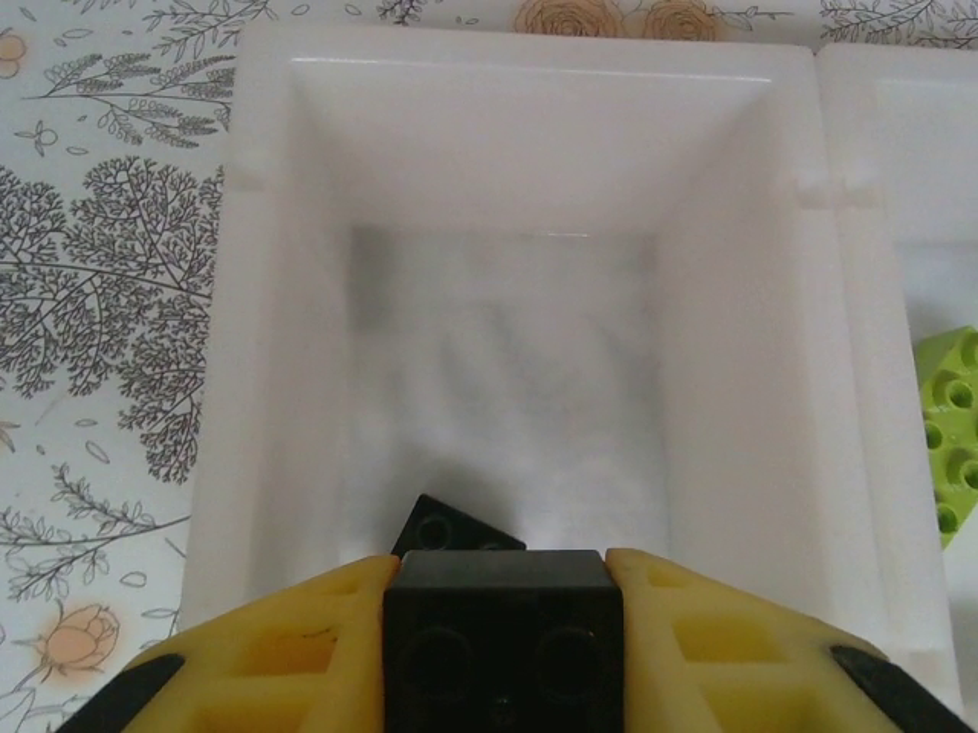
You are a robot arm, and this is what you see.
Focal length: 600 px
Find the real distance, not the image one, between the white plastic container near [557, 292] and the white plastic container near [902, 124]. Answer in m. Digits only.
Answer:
0.098
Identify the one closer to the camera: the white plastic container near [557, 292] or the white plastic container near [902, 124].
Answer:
white plastic container near [902, 124]
